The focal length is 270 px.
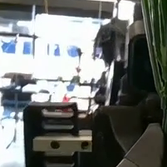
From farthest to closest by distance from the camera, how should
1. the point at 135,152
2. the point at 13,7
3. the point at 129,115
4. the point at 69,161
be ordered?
the point at 13,7 > the point at 69,161 > the point at 129,115 > the point at 135,152

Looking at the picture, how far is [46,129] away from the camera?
207 mm

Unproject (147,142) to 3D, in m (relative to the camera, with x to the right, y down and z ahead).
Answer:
(0.020, 0.019, 0.083)

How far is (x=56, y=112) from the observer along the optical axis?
8.20 inches

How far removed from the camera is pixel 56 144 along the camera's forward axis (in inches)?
7.87

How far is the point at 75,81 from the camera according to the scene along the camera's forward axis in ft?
13.030

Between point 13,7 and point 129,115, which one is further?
point 13,7

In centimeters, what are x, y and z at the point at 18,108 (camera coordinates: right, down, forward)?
(-87.1, 35.3, 404.5)

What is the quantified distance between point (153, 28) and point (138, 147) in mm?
45

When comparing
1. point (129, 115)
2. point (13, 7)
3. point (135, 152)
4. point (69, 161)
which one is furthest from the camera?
point (13, 7)

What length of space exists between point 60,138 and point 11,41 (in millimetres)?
4304

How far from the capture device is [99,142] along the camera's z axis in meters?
0.171

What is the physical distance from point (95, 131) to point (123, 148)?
2.5cm

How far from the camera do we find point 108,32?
0.492 m

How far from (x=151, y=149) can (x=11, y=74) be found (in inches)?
165.49

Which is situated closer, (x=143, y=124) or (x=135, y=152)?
(x=135, y=152)

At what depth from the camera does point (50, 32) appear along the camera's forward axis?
4.318 m

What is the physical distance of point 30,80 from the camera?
4.043 metres

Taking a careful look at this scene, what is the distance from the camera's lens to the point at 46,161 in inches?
8.06

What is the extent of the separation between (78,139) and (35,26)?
14.099ft

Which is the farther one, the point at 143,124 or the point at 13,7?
the point at 13,7

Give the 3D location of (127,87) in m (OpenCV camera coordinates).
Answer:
(0.037, 0.003, 0.223)

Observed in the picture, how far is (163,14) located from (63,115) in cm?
13.2
